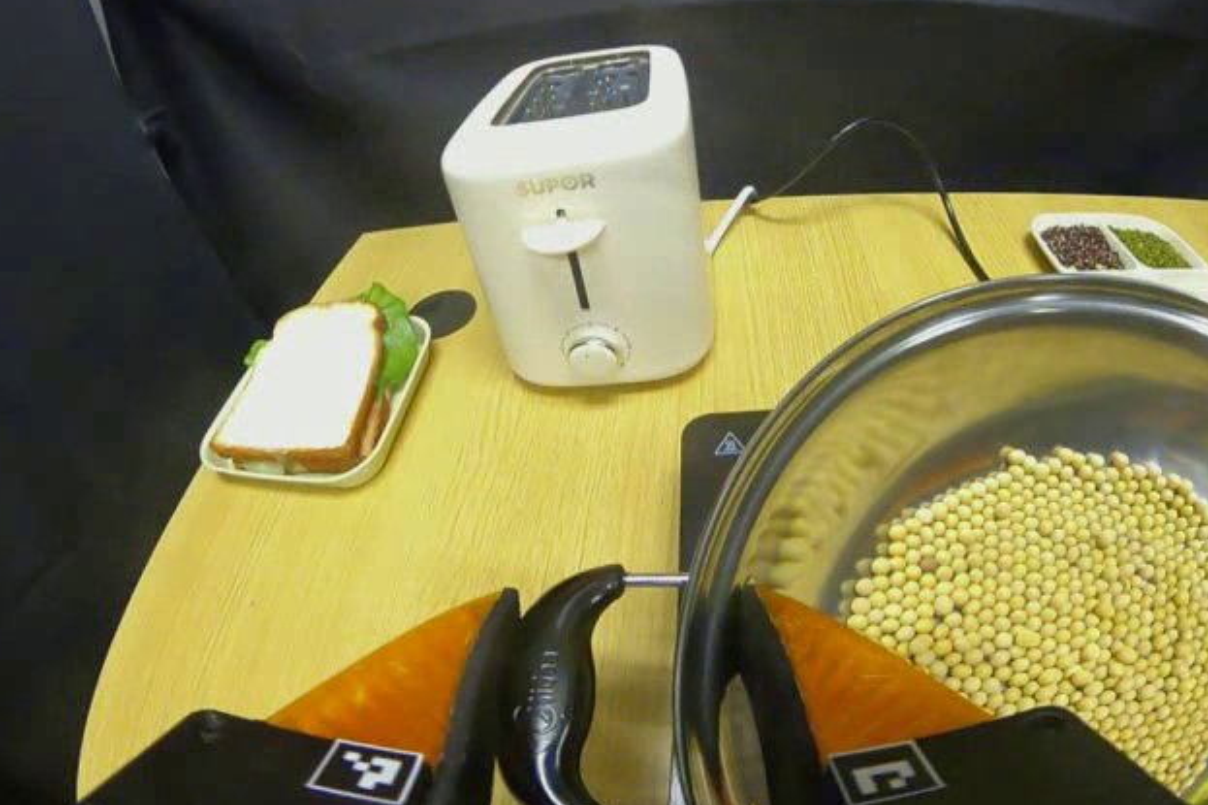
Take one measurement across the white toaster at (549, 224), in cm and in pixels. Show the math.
True size ≈ 10.4 cm
Edges: (464, 235), (699, 205)
Apparent size = sqrt((699 - 464)^2 + (235 - 205)^2) = 237 px
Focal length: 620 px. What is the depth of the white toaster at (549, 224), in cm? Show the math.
Depth = focal length * true size / apparent size = 620 * 10.4 / 237 = 27.2 cm
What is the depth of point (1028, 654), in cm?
14.7
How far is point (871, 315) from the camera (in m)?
0.357
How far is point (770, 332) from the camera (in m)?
0.354
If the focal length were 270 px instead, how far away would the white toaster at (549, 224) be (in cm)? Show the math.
Depth = focal length * true size / apparent size = 270 * 10.4 / 237 = 11.8 cm
